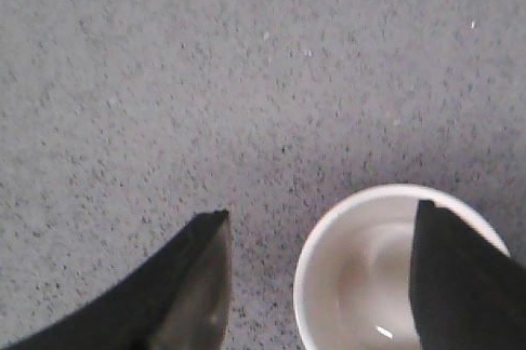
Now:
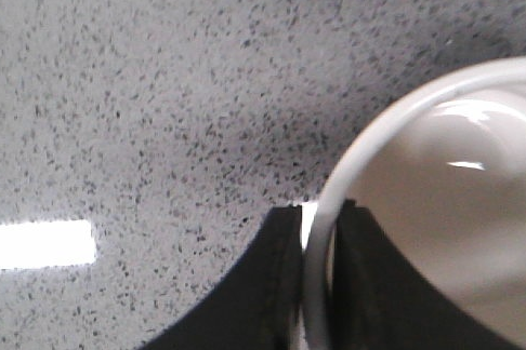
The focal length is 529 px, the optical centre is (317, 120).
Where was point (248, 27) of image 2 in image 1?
[293, 181]
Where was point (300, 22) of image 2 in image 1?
[325, 181]
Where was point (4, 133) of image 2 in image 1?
[117, 235]
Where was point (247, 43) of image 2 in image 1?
[291, 191]
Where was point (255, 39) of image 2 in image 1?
[297, 189]
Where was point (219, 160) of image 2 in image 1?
[263, 265]
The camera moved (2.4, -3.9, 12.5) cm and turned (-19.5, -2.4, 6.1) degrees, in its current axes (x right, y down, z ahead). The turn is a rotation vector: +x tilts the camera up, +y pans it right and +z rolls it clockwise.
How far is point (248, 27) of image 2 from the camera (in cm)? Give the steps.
Match in image 1: (293, 181)
Lens distortion: small
Corrected for the turn = (293, 181) rotated by (19.5, 2.4, -6.1) degrees = (312, 0)
Shift in x = 312 - 248 = 64 px
Pixels from centre = 312 - 317 = -5 px
Depth = (focal length * move right - pixels from centre * move ahead) / shift = (529 * 2.4 - (-5) * 12.5) / 64 = (1269.6 - (-62.5)) / 64 = 1332.1 / 64 = 20.8 cm
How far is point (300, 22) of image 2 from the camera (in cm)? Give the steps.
Match in image 1: (325, 181)
Lens distortion: small
Corrected for the turn = (325, 181) rotated by (19.5, 2.4, -6.1) degrees = (345, -4)
Shift in x = 345 - 300 = 45 px
Pixels from centre = 345 - 317 = 28 px
Depth = (focal length * move right - pixels from centre * move ahead) / shift = (529 * 2.4 - 28 * 12.5) / 45 = (1269.6 - 350) / 45 = 919.6 / 45 = 20.4 cm
